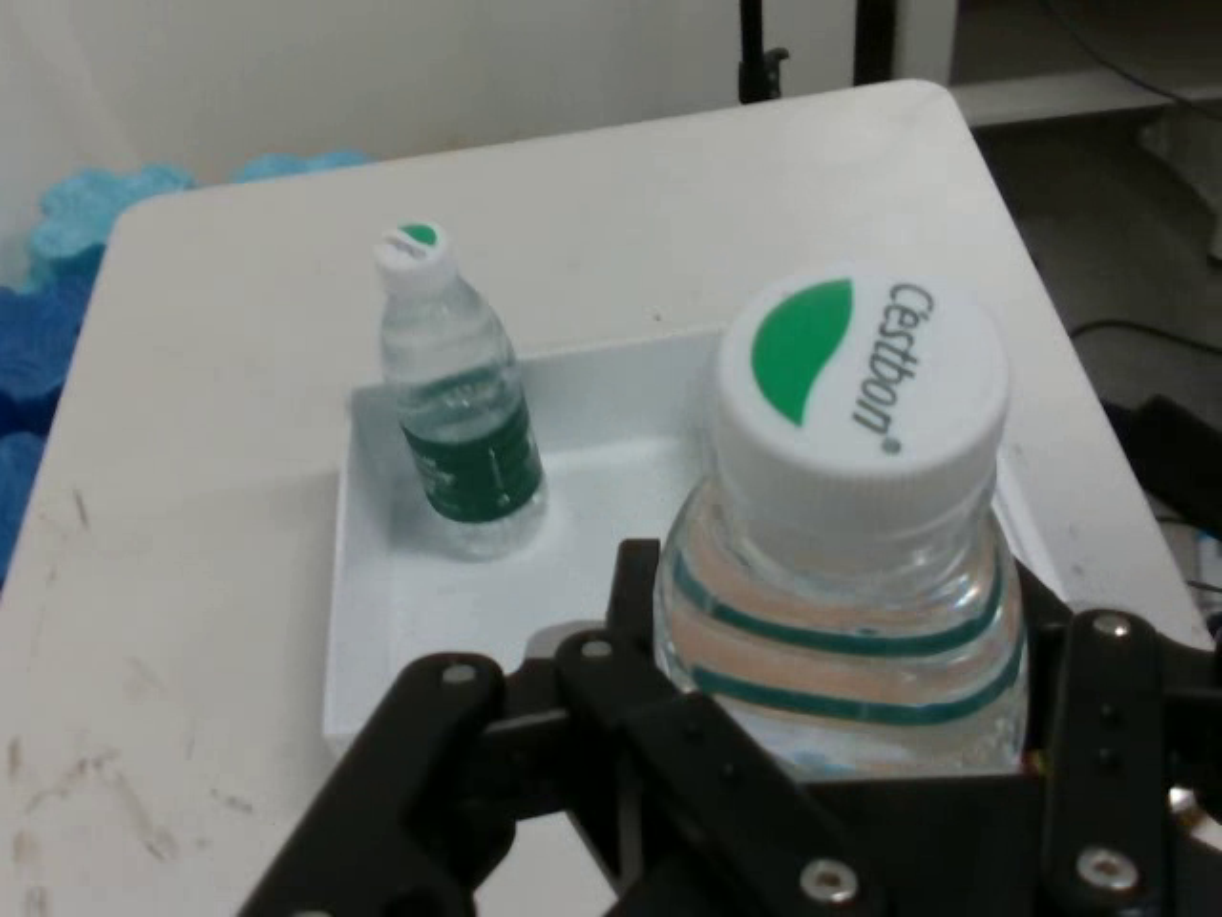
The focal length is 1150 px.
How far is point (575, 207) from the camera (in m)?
0.776
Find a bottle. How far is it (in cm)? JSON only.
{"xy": [451, 373], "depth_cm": 49.5}
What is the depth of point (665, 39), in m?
1.203
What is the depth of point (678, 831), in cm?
11.0
